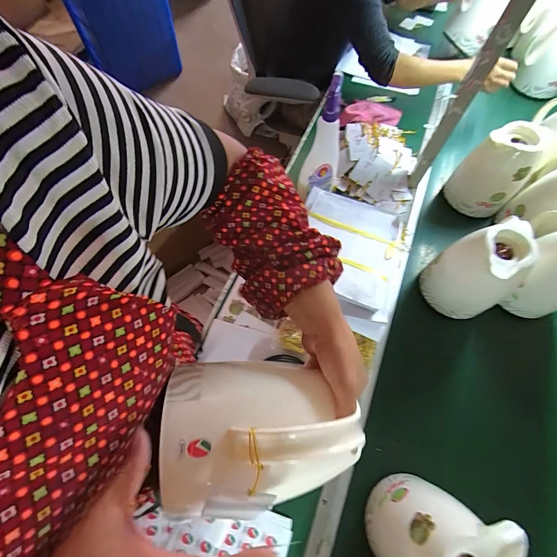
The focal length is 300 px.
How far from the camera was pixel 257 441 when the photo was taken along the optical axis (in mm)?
245

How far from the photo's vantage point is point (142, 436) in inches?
9.60

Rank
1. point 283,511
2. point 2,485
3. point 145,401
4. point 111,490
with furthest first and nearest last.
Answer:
point 283,511
point 145,401
point 111,490
point 2,485

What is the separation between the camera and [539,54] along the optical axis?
810mm

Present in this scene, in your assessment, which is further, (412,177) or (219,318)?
(412,177)

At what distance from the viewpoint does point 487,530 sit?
1.197ft

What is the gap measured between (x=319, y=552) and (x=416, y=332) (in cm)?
44.4

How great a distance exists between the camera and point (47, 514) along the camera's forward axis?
0.680ft

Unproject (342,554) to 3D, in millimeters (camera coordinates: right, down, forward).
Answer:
(106, 460, 502)

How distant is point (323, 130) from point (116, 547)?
1.963ft

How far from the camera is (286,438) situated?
0.239 metres

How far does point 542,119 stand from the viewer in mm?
689

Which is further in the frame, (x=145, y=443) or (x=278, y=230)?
(x=278, y=230)

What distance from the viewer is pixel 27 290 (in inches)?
6.87

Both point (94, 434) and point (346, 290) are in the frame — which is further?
point (346, 290)

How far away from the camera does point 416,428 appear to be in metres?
0.578

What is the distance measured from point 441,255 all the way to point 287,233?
0.438 m

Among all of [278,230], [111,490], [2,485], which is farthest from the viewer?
[278,230]

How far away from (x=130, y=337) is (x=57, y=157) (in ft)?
0.448

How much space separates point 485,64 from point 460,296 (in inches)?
15.62

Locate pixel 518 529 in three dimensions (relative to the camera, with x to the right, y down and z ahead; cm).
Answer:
(28.9, 30.1, 36.1)

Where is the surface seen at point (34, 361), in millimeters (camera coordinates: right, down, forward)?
(-152, 51, 187)

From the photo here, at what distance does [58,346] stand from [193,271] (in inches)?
46.41
